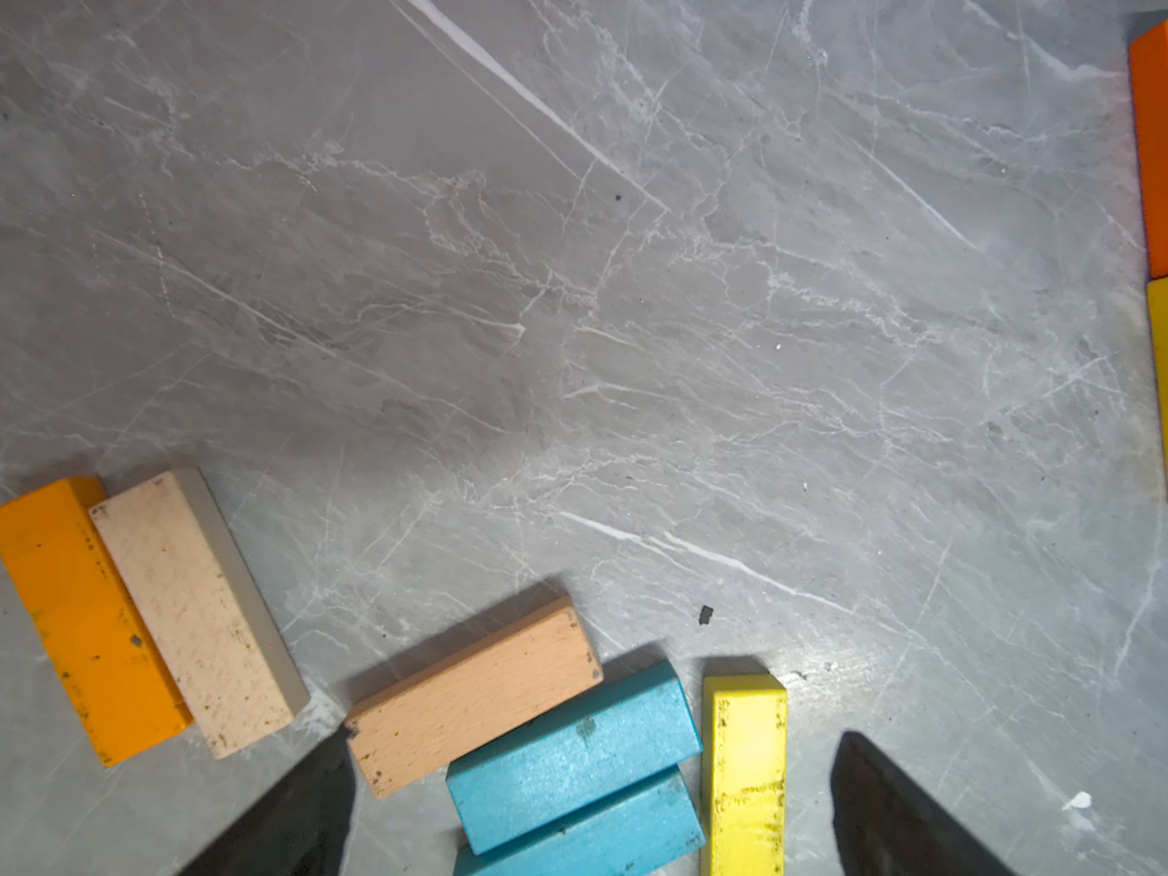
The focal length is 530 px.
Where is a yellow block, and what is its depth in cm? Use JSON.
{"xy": [742, 700], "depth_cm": 19.6}
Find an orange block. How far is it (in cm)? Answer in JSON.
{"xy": [123, 693], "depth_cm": 17.4}
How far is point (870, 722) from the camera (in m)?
0.217
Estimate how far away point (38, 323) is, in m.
0.180
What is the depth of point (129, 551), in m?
0.173
